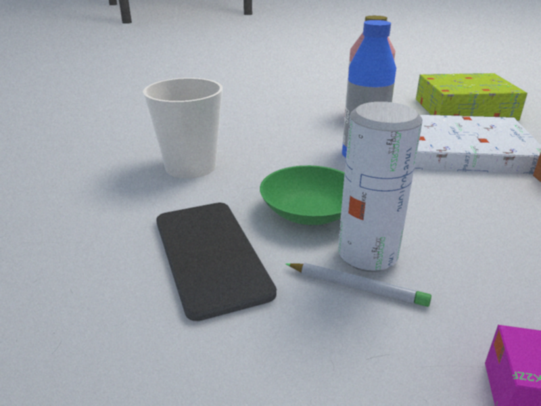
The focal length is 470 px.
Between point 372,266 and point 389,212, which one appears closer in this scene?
point 389,212

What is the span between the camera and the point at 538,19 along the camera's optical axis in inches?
55.76

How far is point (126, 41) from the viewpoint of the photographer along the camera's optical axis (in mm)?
1167

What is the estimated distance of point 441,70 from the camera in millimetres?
939

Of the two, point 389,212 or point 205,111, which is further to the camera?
point 205,111

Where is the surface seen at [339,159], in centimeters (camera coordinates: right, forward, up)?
(8.7, 58.6, 5.5)

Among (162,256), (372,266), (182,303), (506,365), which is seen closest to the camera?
(506,365)

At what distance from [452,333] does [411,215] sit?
0.159 meters

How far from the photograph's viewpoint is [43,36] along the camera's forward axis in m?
1.224

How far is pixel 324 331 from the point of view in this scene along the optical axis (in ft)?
1.116

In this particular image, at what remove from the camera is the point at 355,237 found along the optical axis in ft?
1.253

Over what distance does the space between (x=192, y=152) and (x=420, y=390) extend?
33.9 cm

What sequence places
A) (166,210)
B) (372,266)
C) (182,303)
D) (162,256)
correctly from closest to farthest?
(182,303)
(372,266)
(162,256)
(166,210)

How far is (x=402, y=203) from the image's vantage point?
36.4cm

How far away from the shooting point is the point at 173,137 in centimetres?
51.0

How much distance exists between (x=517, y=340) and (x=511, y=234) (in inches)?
7.40

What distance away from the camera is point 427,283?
1.264 ft

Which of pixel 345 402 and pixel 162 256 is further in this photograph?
pixel 162 256

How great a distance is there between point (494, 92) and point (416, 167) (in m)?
0.224

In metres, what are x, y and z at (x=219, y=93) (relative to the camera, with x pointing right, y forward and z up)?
(-0.056, 0.508, 0.119)

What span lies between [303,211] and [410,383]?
8.29 inches

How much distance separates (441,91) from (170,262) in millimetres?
490

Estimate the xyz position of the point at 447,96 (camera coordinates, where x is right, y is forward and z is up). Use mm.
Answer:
(255, 673, 153)
